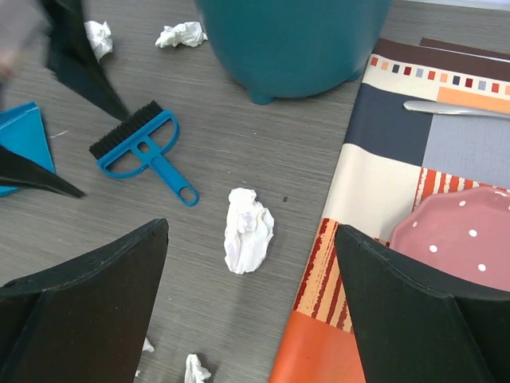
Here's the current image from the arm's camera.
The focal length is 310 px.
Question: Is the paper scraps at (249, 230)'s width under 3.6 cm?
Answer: No.

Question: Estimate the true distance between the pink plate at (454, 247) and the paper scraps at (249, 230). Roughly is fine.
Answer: About 19 cm, straight-line.

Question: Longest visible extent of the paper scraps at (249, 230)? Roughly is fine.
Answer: 8 cm, roughly.

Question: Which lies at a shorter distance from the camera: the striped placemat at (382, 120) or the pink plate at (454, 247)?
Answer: The pink plate, I think.

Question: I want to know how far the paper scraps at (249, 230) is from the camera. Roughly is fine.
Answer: It's about 30 cm away.

